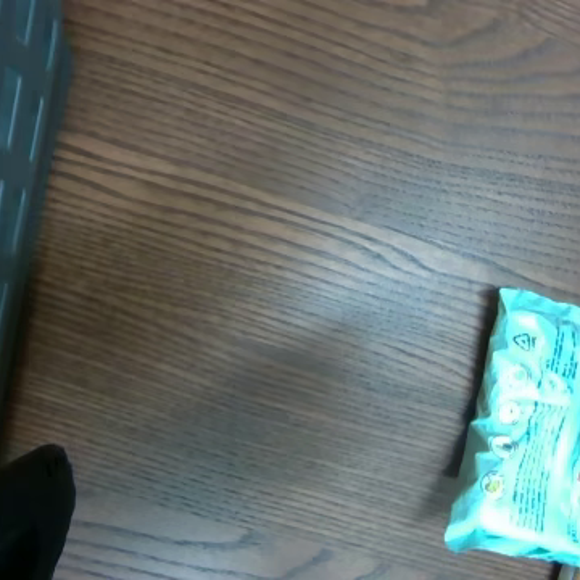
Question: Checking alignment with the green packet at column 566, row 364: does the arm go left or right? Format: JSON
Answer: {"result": "right"}

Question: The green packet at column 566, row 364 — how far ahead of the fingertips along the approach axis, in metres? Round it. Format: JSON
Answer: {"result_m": 0.14}

